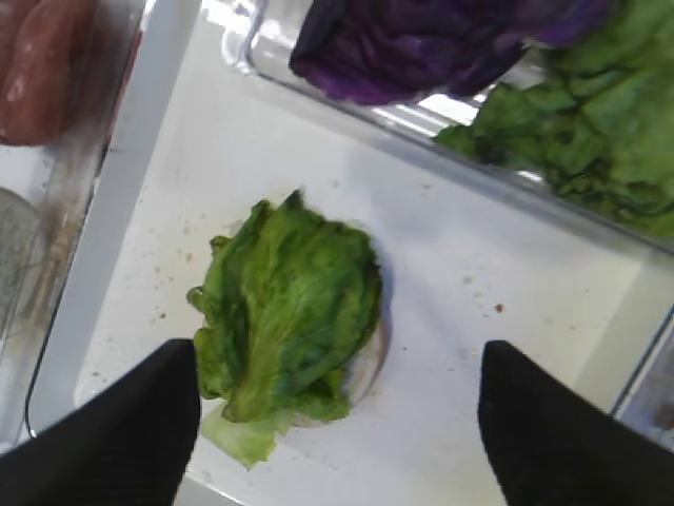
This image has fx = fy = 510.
Operator: Along the gripper's forward direction, how far do the fingertips have left to the tray at (480, 269)?
A. 0.119 m
B. 0.178 m
C. 0.400 m
D. 0.267 m
Robot: A
Operator: If the gripper were to line up with the tray at (480, 269), would it shift left or right?
A. right
B. left
Robot: A
